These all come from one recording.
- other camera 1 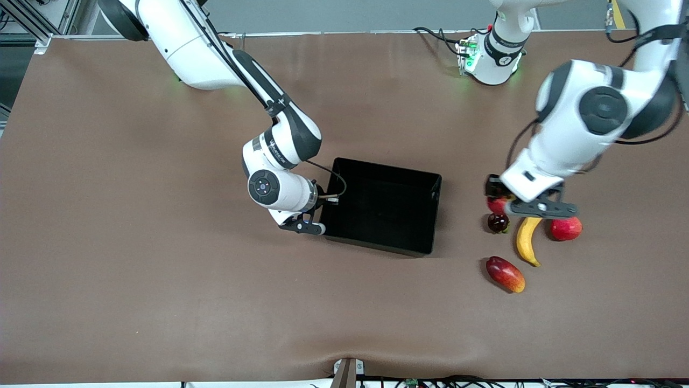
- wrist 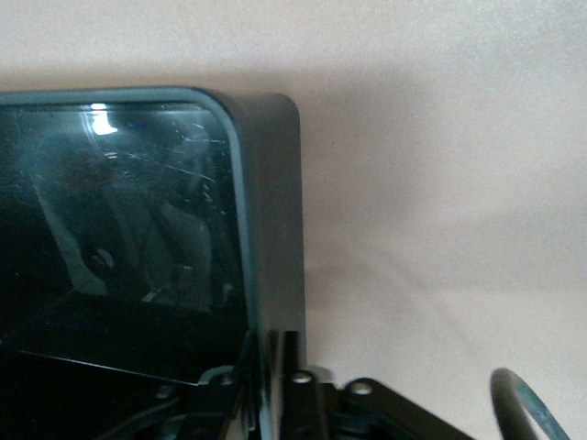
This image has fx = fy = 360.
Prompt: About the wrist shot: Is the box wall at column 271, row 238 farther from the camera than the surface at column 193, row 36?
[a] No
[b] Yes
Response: [a]

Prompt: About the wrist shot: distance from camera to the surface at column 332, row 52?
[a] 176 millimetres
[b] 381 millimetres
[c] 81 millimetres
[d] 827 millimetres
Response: [a]

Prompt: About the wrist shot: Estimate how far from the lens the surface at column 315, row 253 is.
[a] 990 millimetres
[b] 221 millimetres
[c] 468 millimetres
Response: [b]

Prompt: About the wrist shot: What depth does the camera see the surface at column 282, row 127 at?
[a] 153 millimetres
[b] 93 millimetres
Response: [a]

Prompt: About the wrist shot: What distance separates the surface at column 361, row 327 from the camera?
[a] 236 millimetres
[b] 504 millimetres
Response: [a]

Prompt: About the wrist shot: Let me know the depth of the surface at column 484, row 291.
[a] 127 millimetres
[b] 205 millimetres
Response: [b]

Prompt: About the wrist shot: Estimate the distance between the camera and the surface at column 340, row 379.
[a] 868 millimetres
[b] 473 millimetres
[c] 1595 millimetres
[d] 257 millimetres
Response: [d]

